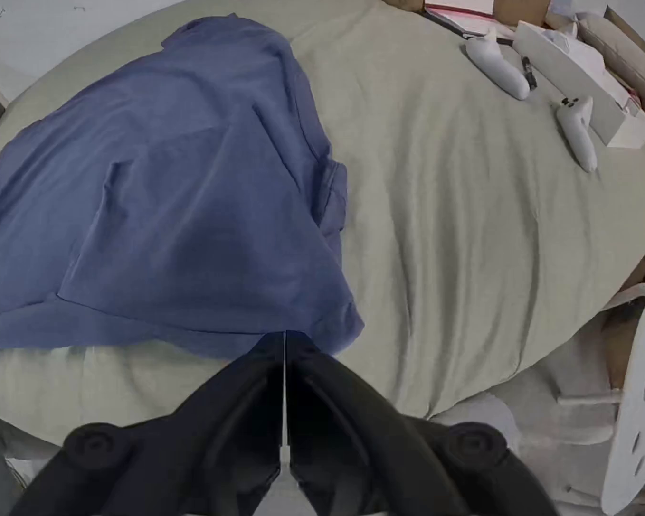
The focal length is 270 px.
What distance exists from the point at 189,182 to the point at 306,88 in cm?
15.5

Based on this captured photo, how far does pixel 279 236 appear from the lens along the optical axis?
180 millimetres

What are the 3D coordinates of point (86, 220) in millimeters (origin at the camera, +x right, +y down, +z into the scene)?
(-220, -28, 185)

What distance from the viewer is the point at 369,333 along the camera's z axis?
0.159m

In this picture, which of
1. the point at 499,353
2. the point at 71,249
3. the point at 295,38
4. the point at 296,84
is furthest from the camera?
the point at 295,38

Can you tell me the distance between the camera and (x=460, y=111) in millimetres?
239

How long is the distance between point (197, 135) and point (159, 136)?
48 millimetres

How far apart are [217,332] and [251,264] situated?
5.1 centimetres

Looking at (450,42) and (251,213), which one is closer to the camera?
(251,213)

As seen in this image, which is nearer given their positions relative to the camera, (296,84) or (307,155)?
(307,155)

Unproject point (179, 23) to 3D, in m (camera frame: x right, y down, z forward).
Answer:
(-0.322, -0.551, 0.405)

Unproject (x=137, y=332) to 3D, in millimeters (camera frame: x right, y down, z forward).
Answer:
(-128, 57, 157)

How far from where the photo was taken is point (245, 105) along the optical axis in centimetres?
22.9

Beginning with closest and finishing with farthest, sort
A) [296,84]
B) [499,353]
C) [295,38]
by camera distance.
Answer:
[499,353]
[296,84]
[295,38]

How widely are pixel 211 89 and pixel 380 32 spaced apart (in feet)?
0.945

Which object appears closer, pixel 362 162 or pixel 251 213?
pixel 251 213

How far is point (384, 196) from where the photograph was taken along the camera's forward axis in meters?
0.196

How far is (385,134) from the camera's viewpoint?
22.2 cm

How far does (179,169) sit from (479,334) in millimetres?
265

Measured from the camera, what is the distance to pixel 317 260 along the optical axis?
17.3 centimetres

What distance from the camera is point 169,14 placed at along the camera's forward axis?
468 mm

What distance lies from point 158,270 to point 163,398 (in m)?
0.092

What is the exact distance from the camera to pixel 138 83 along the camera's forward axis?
10.27 inches
